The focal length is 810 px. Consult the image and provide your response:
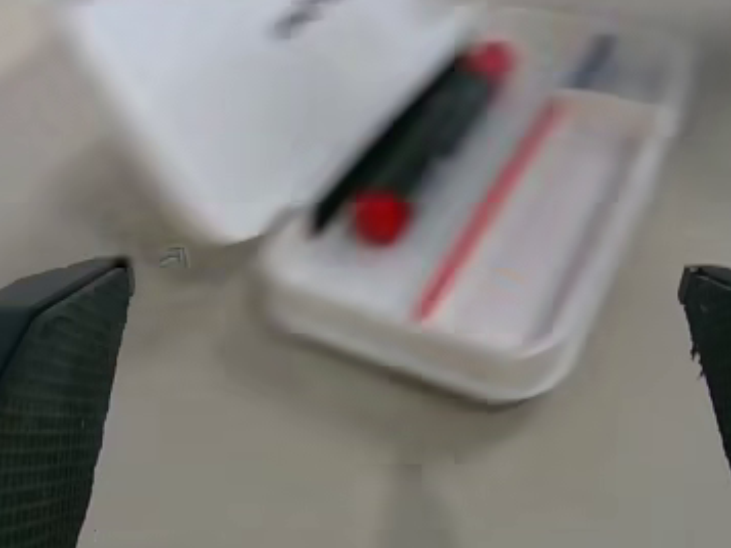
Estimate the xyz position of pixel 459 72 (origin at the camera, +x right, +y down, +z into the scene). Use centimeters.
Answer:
(3.7, -8.0, 32.0)

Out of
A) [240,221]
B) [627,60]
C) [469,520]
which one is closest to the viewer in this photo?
[469,520]

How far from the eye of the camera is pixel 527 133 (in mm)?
300

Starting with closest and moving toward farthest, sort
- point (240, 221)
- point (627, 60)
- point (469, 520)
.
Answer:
point (469, 520) → point (240, 221) → point (627, 60)

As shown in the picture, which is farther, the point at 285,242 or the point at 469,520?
the point at 285,242

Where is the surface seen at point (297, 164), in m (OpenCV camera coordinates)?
(-0.021, -0.033, 0.245)

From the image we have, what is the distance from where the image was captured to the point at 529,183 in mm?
275

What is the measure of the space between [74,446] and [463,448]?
0.413ft

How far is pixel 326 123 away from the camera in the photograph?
10.08 inches

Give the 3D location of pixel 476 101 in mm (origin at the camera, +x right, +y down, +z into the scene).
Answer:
(43, -67, 311)

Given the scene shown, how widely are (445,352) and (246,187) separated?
75 millimetres

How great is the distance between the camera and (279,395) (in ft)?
0.683

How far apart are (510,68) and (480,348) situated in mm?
174

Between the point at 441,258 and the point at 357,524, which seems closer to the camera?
the point at 357,524

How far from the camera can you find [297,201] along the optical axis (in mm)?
243

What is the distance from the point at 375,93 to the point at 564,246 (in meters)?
0.085

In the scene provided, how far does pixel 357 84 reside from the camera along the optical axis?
27.2cm

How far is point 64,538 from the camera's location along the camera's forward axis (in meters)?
0.080

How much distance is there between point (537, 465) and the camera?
190 mm

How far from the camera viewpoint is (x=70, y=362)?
8.1 cm

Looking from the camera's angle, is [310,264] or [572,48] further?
[572,48]

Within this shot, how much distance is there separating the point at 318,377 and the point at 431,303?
0.127 ft

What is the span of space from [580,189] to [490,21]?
0.128 m
